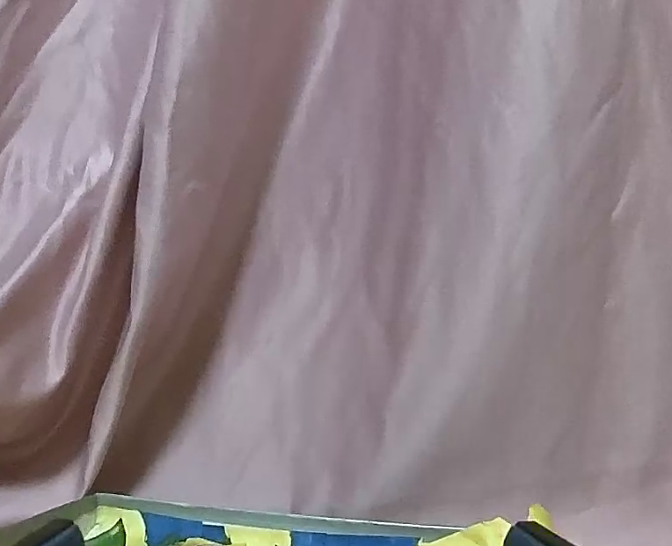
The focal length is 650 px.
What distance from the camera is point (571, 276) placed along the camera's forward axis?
494 millimetres

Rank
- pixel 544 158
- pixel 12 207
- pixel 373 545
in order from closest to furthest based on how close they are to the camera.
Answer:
pixel 373 545 → pixel 544 158 → pixel 12 207

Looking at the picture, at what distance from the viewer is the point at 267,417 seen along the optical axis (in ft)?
1.84

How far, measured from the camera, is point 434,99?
52.6cm

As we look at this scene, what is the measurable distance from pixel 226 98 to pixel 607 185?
1.033ft

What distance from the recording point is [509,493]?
20.35 inches

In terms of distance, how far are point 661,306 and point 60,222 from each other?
19.57 inches

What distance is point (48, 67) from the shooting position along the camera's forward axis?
567mm

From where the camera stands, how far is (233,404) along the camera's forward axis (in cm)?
57.2

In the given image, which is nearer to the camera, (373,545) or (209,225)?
(373,545)

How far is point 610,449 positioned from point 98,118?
21.25 inches

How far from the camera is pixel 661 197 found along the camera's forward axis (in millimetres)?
490

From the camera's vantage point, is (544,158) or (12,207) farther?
(12,207)

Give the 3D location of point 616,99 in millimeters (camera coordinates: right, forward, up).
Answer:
(223, 478, 144)

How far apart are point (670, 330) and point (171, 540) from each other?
17.58 inches

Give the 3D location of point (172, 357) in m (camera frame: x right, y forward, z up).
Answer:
(-0.145, 0.563, -0.073)

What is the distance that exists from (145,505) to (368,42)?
1.505 feet

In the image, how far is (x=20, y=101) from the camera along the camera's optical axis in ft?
1.82

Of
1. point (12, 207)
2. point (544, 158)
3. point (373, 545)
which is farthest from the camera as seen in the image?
point (12, 207)

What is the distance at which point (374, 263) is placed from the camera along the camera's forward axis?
55.3 cm

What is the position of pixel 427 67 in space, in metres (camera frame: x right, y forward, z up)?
(0.078, 0.536, 0.177)

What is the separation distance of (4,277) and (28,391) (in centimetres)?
9.5

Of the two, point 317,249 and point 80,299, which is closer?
point 80,299
